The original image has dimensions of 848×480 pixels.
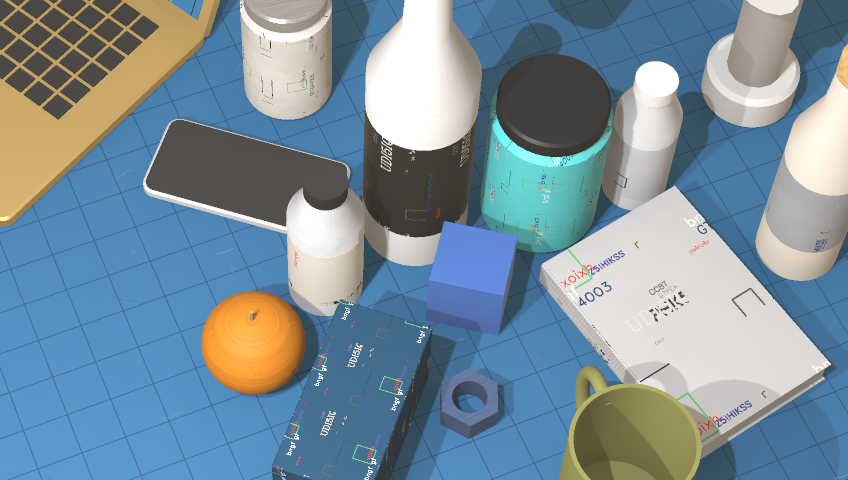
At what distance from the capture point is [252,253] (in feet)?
5.005

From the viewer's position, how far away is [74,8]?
5.303 ft

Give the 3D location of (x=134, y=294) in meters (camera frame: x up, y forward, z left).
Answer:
(-0.039, 1.504, 0.205)

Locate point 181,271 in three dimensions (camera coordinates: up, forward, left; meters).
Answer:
(-0.023, 1.516, 0.173)

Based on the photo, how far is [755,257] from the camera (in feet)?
5.054

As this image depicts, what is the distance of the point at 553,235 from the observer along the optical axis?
4.952 feet

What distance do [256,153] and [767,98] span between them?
38.0 cm

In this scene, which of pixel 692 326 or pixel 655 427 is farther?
pixel 692 326

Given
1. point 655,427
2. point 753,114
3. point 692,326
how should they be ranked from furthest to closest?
point 753,114 > point 692,326 > point 655,427

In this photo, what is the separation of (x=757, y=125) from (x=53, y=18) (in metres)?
0.538

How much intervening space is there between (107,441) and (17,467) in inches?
2.46

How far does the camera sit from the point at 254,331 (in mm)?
1419

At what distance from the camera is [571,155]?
143.2 cm

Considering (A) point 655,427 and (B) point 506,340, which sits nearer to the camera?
(A) point 655,427

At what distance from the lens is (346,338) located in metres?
1.411

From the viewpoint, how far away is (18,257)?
1.516 metres

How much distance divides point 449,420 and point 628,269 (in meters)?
0.173

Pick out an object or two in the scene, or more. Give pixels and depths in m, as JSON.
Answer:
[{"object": "block", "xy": [471, 278], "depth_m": 1.455}, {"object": "phone", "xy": [228, 173], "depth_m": 1.550}]
